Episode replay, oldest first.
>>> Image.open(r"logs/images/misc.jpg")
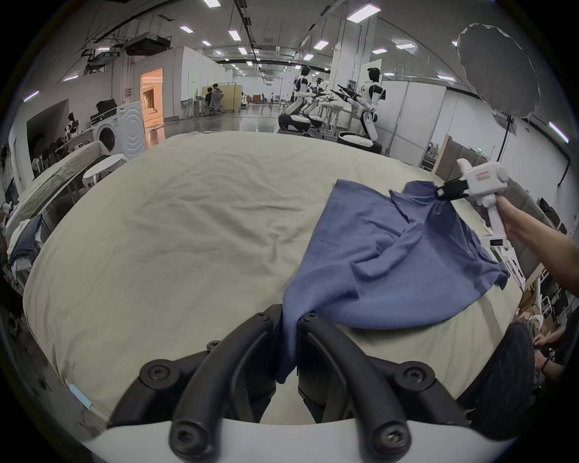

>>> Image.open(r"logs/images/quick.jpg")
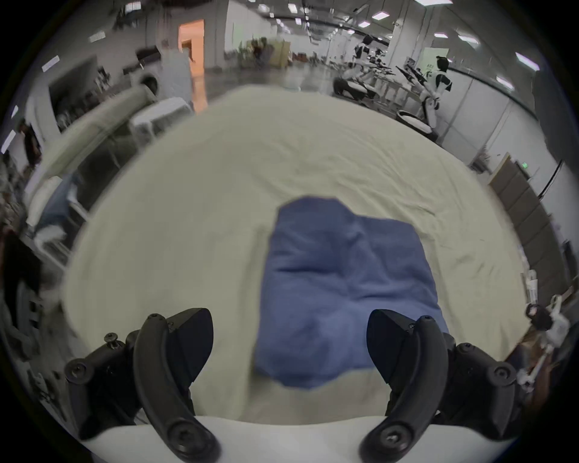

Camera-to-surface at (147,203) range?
23.2 centimeters
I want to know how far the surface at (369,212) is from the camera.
26.6 centimeters
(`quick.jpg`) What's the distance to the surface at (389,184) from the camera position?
32.2 centimeters
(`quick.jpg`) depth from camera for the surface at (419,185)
34.7 centimeters
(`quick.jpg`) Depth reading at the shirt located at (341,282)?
19.4 centimeters
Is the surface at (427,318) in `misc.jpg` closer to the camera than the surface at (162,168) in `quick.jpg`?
yep
